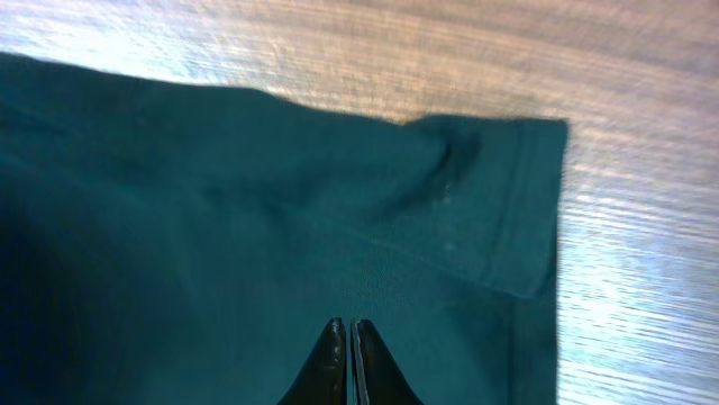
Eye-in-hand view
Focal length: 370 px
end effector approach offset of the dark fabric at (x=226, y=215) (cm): 7.1
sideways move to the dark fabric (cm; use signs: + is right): -5.7
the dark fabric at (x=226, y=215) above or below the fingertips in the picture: above
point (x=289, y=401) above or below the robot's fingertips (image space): below
